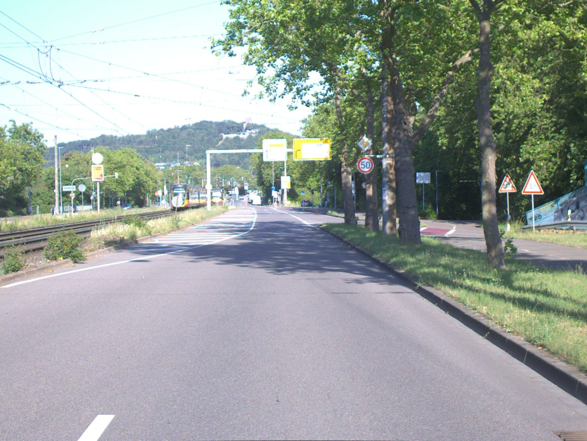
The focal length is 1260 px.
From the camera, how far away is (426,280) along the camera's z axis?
72.4 feet

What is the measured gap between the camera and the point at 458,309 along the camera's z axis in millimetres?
17173

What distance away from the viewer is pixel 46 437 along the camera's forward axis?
8135 millimetres

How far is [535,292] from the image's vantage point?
18.0 meters

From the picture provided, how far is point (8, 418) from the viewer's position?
8.78 metres

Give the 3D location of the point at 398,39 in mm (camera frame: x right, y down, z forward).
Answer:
(2956, -5058, 35369)

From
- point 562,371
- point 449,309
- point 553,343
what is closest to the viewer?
point 562,371

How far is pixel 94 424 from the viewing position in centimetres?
856

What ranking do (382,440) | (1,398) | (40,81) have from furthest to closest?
(40,81) > (1,398) > (382,440)

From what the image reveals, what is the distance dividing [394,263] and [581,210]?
129 feet

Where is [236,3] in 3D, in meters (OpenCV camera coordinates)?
(-2.28, -8.50, 49.65)

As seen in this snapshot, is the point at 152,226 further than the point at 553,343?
Yes

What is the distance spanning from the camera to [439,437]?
8218 mm

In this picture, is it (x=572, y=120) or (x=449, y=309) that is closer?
(x=449, y=309)

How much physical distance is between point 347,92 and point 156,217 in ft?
48.4

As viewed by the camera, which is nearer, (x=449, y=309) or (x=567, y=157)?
(x=449, y=309)

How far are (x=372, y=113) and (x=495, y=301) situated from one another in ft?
142

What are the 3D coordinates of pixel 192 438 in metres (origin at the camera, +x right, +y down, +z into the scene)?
(-0.64, 1.38, 8.02)

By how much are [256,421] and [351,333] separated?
5.98 meters

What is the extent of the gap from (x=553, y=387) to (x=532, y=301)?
563 cm

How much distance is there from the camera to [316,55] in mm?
51751

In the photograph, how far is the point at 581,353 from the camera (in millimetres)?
11011

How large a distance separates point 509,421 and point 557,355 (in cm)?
281
